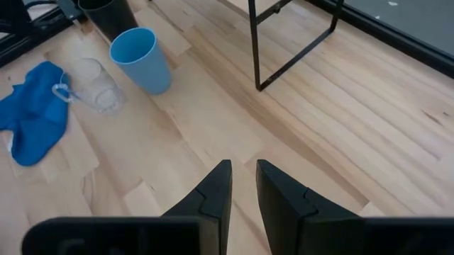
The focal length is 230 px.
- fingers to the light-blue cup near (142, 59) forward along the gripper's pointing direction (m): 0.27
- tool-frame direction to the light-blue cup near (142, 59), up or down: up
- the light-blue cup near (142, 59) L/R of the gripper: left
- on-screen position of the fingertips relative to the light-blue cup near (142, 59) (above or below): below
